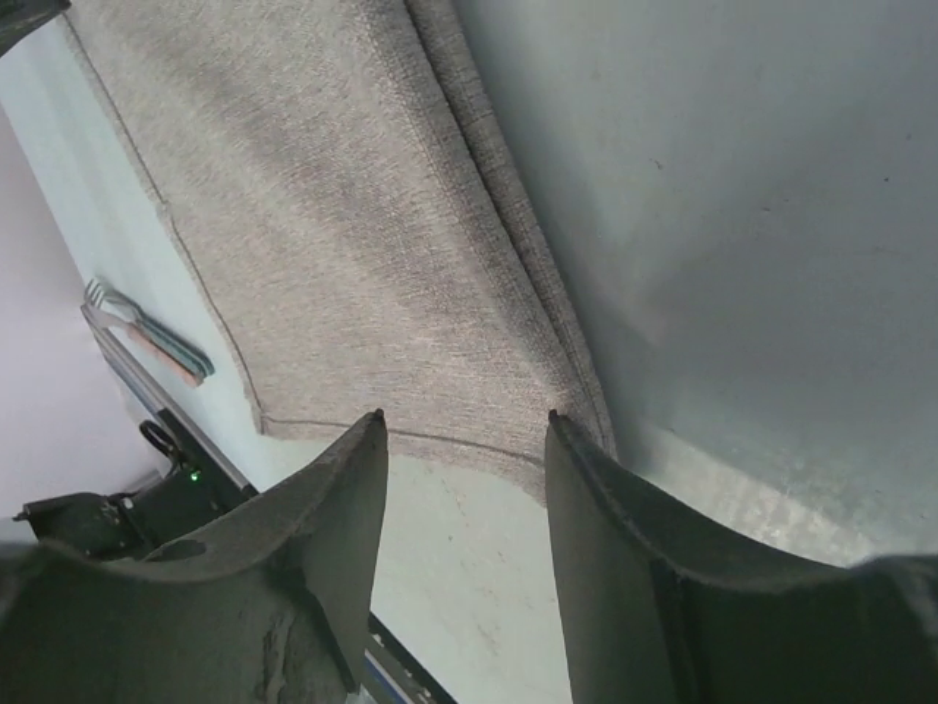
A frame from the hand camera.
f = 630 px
<question>Is my end effector aligned on the cloth at (308, 128) inside 27 millimeters?</question>
<answer>No.</answer>
<question>What advance is still needed to bring the fingertips level with the cloth at (308, 128)?</question>
<answer>Roughly 82 millimeters.</answer>
